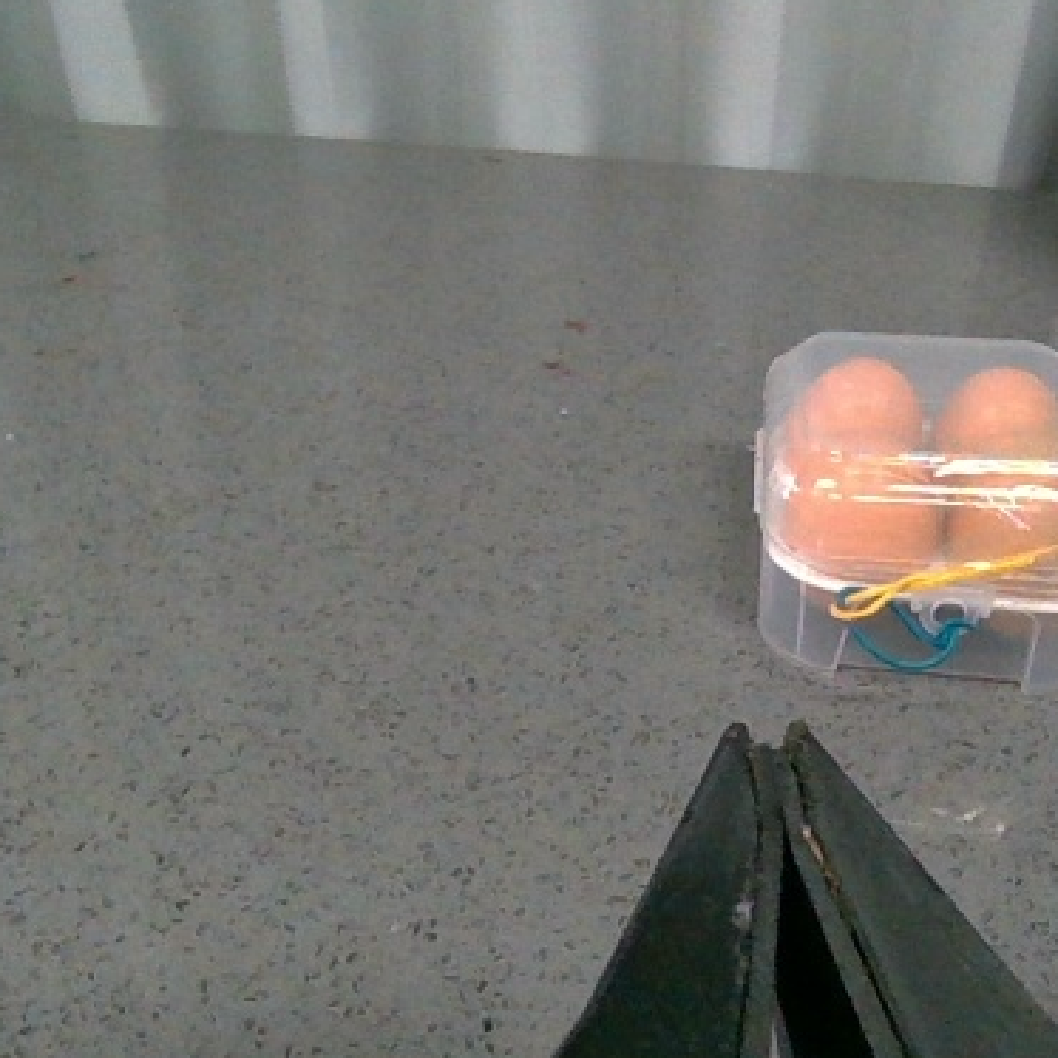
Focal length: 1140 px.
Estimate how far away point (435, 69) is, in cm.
74.4
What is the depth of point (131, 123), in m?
0.776
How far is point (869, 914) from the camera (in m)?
0.074
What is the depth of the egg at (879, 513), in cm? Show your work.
Physical size: about 4.2 cm
Edges: (778, 513), (940, 513)
Size in pixels = 940 - 778 = 162 px
Distance = focal length * physical size / size in pixels = 1140 * 4.2 / 162 = 29.6 cm
